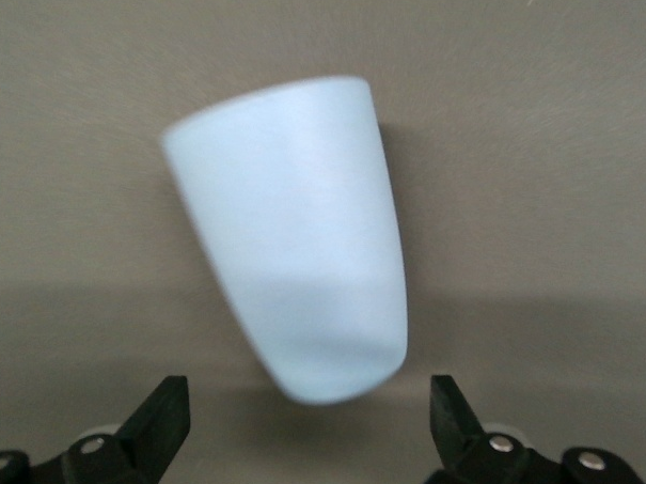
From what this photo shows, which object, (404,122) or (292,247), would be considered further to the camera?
(404,122)

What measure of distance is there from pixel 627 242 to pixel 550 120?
7.0 cm

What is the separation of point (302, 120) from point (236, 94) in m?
0.081

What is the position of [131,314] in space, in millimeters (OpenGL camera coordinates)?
(-96, -37, -208)

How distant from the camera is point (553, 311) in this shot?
0.200m

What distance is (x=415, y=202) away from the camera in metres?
0.198

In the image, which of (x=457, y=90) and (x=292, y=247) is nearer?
(x=292, y=247)

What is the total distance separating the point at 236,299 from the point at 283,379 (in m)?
0.038

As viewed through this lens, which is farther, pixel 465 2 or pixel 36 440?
pixel 36 440

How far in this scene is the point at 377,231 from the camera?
15.0 cm

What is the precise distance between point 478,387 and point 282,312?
0.390 feet

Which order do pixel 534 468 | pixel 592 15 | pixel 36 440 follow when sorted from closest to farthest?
pixel 534 468 → pixel 592 15 → pixel 36 440

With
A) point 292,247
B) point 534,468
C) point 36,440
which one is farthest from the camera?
point 36,440

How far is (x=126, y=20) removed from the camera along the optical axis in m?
0.196

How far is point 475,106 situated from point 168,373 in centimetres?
20.0

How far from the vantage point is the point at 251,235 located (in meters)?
0.138

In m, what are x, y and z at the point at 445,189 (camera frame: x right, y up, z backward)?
(0.059, 0.025, -0.197)

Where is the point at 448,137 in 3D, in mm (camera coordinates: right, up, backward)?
(60, 50, -195)

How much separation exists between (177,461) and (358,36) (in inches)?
9.05

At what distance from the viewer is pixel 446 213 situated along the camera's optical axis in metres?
0.198

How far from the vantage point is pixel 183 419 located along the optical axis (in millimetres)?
146

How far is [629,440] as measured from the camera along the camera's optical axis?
8.03 inches

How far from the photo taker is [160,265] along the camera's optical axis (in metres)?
0.205
